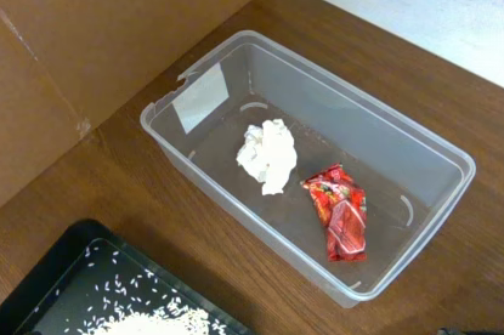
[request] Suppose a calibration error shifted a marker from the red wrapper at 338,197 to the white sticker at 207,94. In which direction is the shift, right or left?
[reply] left
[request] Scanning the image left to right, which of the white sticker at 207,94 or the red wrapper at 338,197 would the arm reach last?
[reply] the red wrapper
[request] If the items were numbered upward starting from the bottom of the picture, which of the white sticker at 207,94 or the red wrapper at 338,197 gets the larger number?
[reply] the white sticker
